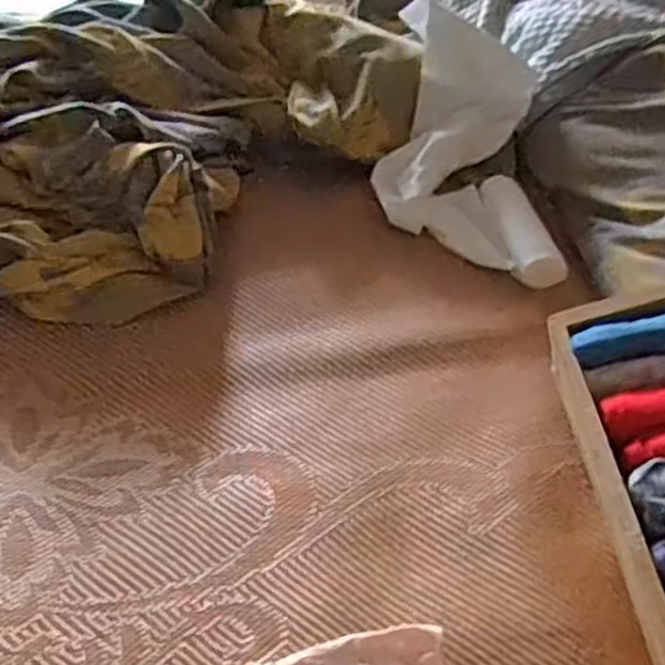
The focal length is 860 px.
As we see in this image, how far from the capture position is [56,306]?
29.49 inches

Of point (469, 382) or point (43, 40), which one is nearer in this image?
point (469, 382)

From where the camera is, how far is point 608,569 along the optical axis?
61.2 centimetres

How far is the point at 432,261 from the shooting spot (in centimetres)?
84.7

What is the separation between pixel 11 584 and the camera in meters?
0.579

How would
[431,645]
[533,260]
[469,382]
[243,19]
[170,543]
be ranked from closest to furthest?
[431,645] < [170,543] < [469,382] < [533,260] < [243,19]

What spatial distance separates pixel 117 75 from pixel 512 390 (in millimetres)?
513

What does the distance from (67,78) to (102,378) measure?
1.123 ft

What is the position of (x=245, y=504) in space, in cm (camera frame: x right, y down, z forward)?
(-6.5, 12.8, 63.5)

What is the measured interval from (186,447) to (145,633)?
15.8 centimetres

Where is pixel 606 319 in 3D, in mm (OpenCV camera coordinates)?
(207, -10, 649)

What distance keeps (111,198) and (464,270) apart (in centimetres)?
34.3

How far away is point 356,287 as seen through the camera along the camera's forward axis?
32.47 inches

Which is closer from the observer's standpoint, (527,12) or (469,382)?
(469,382)

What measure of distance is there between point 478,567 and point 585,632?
83 mm

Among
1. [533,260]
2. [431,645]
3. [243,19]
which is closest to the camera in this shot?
[431,645]

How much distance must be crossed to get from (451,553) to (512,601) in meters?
0.054

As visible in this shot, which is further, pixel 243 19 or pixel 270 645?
pixel 243 19

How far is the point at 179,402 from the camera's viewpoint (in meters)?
0.709

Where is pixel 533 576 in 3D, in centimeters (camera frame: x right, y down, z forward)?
(14.3, 17.4, 60.6)

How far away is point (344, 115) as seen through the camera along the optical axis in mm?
930

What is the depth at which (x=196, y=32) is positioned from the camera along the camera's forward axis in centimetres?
94.3

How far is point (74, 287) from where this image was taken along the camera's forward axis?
74.2 centimetres
